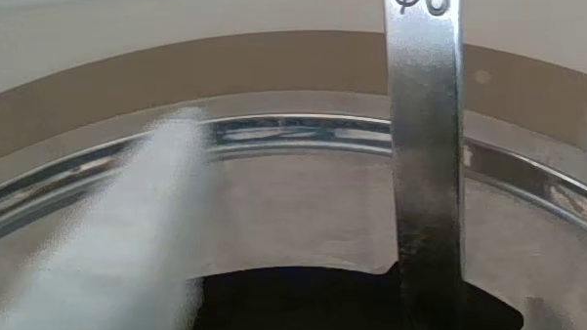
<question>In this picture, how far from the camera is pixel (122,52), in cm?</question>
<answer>Around 23.5 centimetres</answer>
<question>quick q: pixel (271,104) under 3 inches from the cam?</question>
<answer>No</answer>
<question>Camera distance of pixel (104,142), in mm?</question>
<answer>Around 195 millimetres</answer>
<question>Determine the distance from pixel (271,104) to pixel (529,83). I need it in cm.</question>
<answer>Around 8.4 centimetres</answer>
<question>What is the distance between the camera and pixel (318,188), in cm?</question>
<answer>Around 18.3 centimetres</answer>
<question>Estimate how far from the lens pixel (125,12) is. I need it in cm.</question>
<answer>Around 25.0 centimetres</answer>
